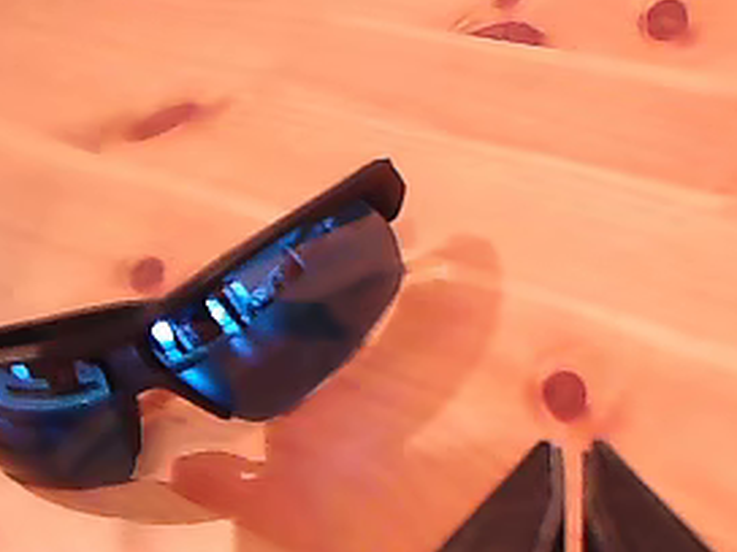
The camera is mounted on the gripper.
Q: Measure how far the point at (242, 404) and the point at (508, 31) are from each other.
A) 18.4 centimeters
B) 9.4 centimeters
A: A
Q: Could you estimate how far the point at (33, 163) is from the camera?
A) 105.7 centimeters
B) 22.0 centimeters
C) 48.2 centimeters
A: C
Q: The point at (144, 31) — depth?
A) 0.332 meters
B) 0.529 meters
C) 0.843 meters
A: B
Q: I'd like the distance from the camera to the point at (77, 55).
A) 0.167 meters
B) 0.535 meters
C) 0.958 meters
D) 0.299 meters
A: B
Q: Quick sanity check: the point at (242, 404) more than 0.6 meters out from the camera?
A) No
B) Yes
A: A
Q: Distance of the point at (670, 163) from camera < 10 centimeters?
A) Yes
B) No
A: B
